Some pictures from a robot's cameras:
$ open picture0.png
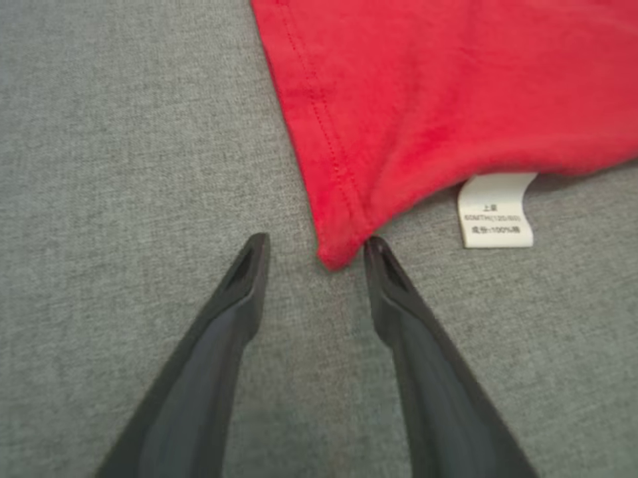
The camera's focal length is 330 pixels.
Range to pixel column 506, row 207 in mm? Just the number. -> 117
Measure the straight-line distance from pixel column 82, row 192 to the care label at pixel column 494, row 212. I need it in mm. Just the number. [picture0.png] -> 141
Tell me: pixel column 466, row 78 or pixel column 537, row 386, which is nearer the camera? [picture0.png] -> pixel column 537, row 386
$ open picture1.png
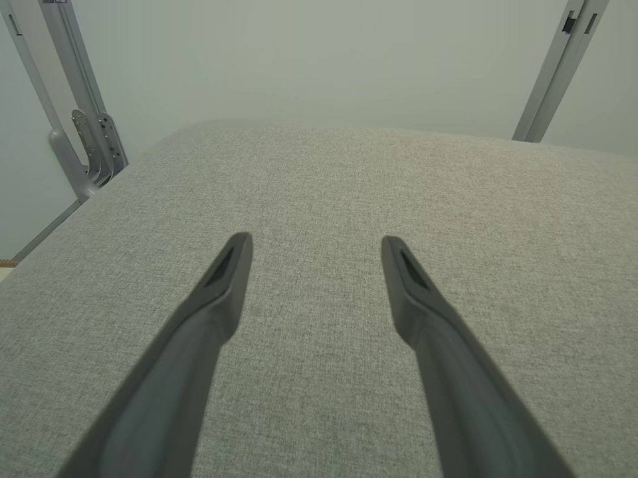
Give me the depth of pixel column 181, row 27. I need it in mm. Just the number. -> 598
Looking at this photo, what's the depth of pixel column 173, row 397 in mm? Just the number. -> 62
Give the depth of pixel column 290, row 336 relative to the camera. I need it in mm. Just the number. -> 190
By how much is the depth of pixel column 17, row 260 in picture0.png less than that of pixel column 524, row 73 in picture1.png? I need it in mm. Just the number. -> 521
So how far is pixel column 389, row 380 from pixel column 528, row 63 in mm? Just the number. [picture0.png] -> 151
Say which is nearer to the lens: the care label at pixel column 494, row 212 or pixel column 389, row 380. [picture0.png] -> pixel column 389, row 380
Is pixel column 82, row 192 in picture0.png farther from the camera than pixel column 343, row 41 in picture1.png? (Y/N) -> N.
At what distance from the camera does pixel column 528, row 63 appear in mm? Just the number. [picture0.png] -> 146
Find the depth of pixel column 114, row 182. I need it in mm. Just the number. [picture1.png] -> 326
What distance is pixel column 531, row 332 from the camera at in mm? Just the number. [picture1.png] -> 197
